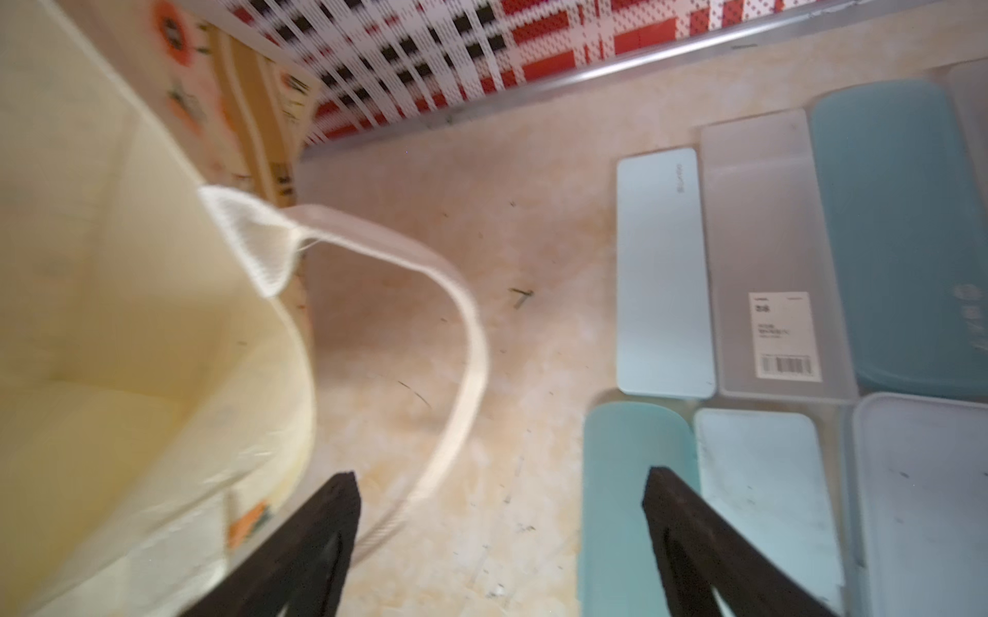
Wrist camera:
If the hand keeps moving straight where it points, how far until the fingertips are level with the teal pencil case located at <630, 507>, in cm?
9.8 cm.
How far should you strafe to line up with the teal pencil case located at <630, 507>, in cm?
Right 9.3 cm.
